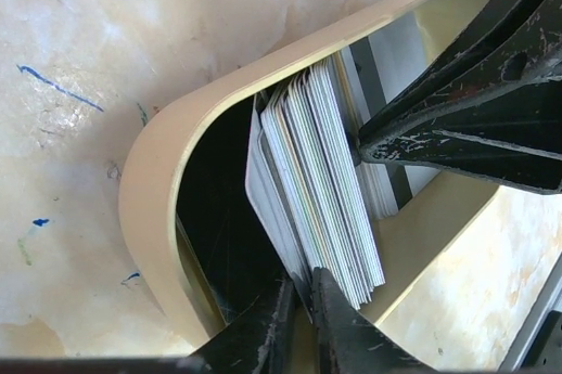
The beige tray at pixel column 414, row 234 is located 86 mm from the end effector's fingertips.
